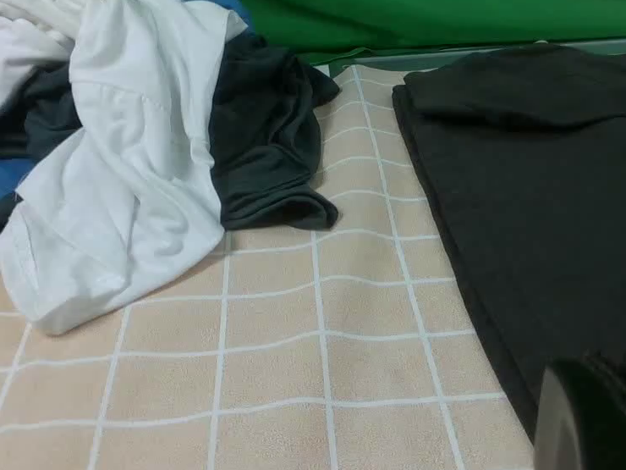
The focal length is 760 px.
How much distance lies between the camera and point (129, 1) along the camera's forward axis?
50.9cm

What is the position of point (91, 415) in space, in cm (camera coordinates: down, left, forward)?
(7.5, 9.2, 31.9)

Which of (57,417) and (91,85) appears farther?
(91,85)

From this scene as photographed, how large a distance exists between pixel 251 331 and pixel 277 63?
225 mm

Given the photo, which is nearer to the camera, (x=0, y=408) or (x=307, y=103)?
(x=0, y=408)

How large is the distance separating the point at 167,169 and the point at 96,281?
0.283ft

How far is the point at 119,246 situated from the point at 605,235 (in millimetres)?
253

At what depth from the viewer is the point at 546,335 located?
0.341 metres

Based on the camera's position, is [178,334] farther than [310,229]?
No

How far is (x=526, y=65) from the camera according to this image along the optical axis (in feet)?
1.826

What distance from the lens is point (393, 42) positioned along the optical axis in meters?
0.637

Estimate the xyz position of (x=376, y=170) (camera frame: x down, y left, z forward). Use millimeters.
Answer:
(-40, -39, 471)

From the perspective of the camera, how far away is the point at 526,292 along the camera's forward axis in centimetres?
36.7

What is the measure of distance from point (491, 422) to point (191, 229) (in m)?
0.190

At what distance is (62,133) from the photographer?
0.477 meters

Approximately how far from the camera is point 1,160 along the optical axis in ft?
1.647

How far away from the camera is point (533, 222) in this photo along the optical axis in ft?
1.356

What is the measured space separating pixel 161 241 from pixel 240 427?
132 millimetres

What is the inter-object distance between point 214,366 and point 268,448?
5.4cm

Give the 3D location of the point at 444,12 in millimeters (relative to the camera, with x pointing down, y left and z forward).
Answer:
(-181, -107, 618)

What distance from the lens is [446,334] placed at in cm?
34.9

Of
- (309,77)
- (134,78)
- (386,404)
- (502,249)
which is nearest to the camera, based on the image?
(386,404)

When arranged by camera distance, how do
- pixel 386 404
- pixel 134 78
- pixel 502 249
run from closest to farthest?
pixel 386 404 < pixel 502 249 < pixel 134 78
